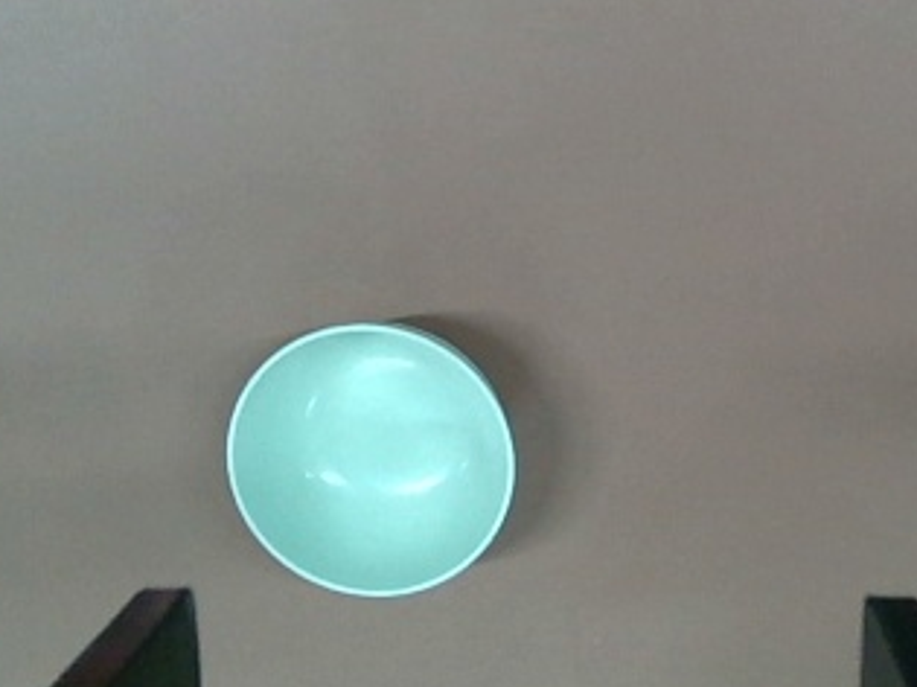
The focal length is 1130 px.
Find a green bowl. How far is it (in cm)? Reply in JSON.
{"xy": [371, 467], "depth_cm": 57.9}
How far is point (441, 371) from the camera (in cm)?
56.9
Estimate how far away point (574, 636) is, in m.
0.602
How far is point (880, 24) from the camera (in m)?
0.542
